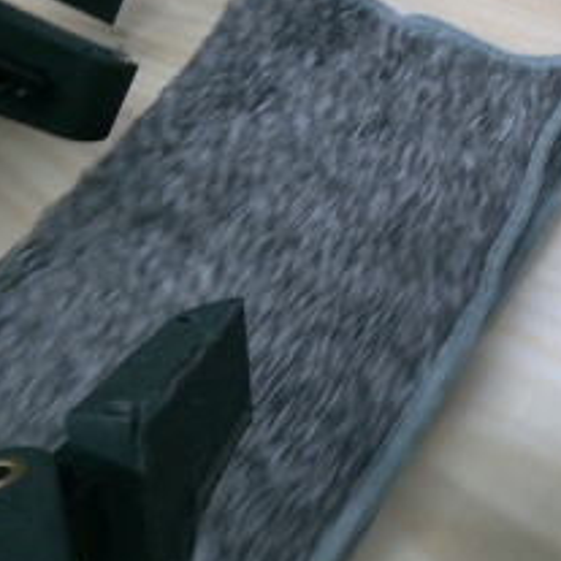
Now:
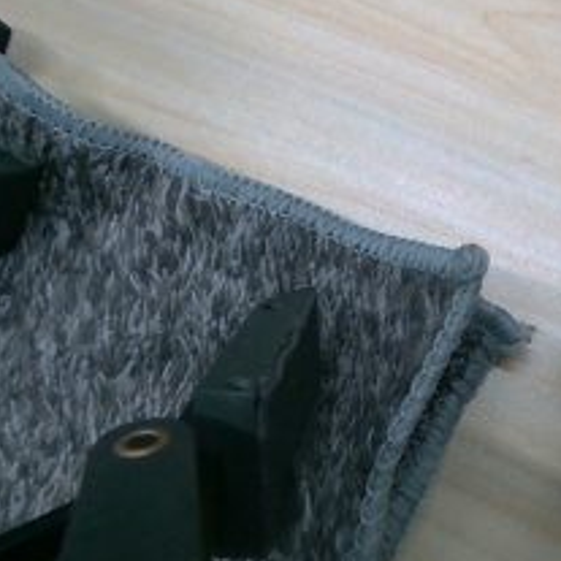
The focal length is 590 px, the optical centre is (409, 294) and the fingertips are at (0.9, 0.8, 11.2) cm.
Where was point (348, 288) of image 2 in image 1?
[508, 91]
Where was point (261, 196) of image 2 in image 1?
[453, 34]
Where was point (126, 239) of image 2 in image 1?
[355, 62]
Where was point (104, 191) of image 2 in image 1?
[343, 30]
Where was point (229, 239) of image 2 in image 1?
[430, 58]
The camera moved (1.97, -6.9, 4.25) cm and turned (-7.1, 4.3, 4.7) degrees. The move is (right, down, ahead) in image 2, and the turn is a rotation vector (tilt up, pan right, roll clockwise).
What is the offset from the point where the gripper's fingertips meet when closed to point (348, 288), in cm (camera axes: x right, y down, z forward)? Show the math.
Match in image 1: (508, 91)
Lens distortion: small
With the camera's turn undone = (508, 91) rotated by (7.1, -4.3, -4.7) degrees = (446, 1)
Parallax in y = 1 − 288 = -287 px
Pixels from centre = 1 − 294 = -293 px
Depth = (focal length × move down − pixels from centre × move ahead) ÷ parallax = (590 × (-6.9) − (-293) × 4.25) ÷ (-287) = (-4071 − (-1245.25)) ÷ (-287) = -2825.75 ÷ (-287) = 9.8 cm
Right of the camera = (x − centre x) × depth ÷ focal length = (348 − 409) × 9.8 ÷ 590 = -1.0 cm
Down from the camera = (y − centre y) × depth ÷ focal length = (288 − 294) × 9.8 ÷ 590 = -0.1 cm
From the fingertips = (right, down, depth) − fingertips = (-1.0, -0.1, 9.8) − (0.9, 0.8, 11.2) = (-1.9, -0.9, -1.4) cm
Would the fingertips close on that exact spot? maybe
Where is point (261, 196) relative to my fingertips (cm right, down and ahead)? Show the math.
Match in image 1: (453, 34)
Lens distortion: small
With the camera's turn undone = (453, 34) rotated by (7.1, -4.3, -4.7) degrees = (384, -59)
Parallax in y = -59 − 196 = -255 px
Pixels from centre = -59 − 294 = -353 px
Depth = (focal length × move down − pixels from centre × move ahead) ÷ parallax = (590 × (-6.9) − (-353) × 4.25) ÷ (-255) = (-4071 − (-1500.25)) ÷ (-255) = -2570.75 ÷ (-255) = 10.1 cm
Right of the camera = (x − centre x) × depth ÷ focal length = (261 − 409) × 10.1 ÷ 590 = -2.5 cm
Down from the camera = (y − centre y) × depth ÷ focal length = (196 − 294) × 10.1 ÷ 590 = -1.7 cm
From the fingertips = (right, down, depth) − fingertips = (-2.5, -1.7, 10.1) − (0.9, 0.8, 11.2) = (-3.4, -2.5, -1.1) cm
Would the fingertips close on that exact spot? no
